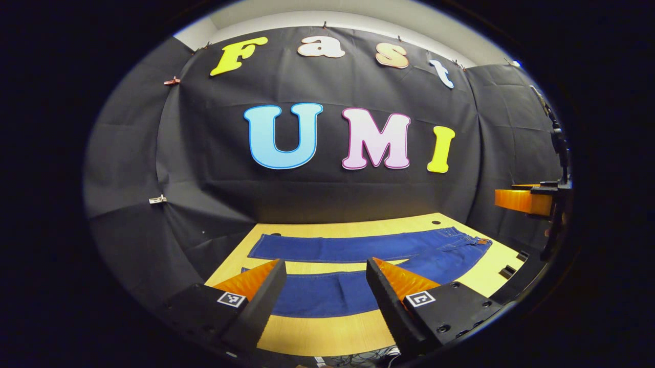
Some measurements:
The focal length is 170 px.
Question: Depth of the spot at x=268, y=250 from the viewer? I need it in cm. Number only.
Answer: 54.4

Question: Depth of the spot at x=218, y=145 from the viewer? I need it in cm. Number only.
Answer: 55.2

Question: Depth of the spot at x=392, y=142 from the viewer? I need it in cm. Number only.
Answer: 66.5

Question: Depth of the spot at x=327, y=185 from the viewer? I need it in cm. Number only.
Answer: 69.8

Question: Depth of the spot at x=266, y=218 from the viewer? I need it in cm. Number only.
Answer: 71.9

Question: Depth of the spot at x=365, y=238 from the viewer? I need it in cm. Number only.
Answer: 65.2

